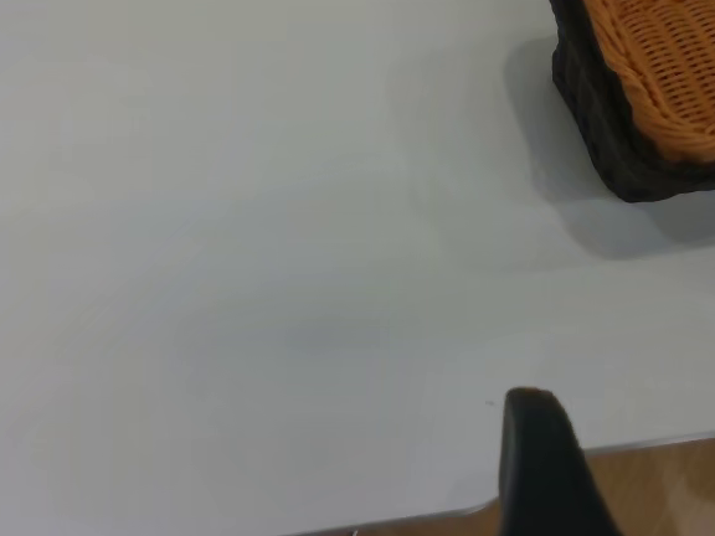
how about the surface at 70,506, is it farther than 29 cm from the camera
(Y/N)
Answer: Y
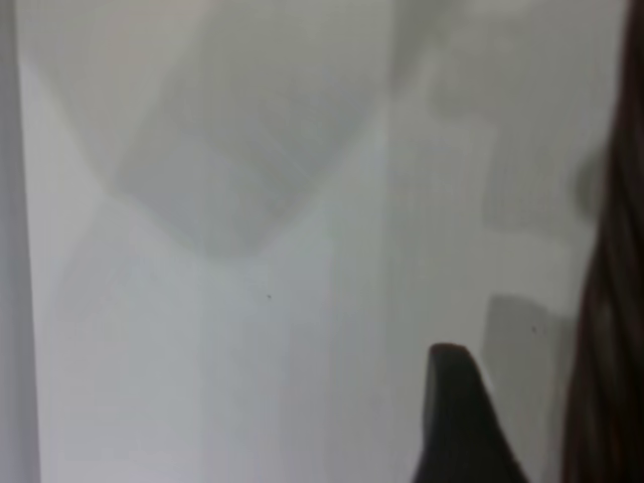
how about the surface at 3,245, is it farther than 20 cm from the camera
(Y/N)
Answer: Y
